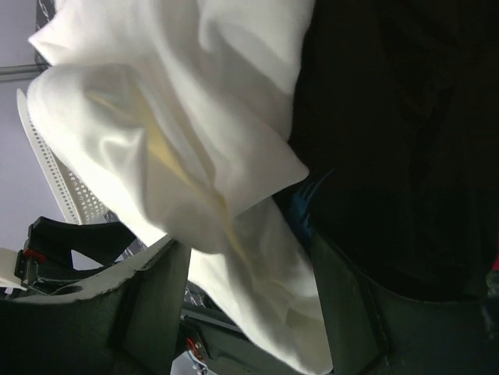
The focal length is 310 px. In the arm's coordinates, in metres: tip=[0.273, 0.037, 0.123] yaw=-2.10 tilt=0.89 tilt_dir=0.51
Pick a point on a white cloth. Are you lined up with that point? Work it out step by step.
White cloth: at (164, 99)
Where the gripper would land if lowered straight down: (248, 230)
Offset right in the picture ≈ -0.020 m
Offset up in the picture ≈ 0.062 m
Picture right, in the arm's axes = (cos(yaw), sin(yaw)) = (cos(-2.10), sin(-2.10)) = (-0.505, -0.863)
Picture up, in the arm's axes = (-sin(yaw), cos(yaw)) = (0.863, -0.505)
Move = offset right × picture right + offset up × picture up = -0.020 × (-0.505, -0.863) + 0.062 × (0.863, -0.505) = (0.064, -0.014) m
Target = tip + move = (0.273, 0.037) + (0.064, -0.014) = (0.337, 0.023) m
Distance to move = √(0.064² + (-0.014)²) = 0.066 m
Lined up (within 0.02 m)? 0.066 ≥ 0.02, so no
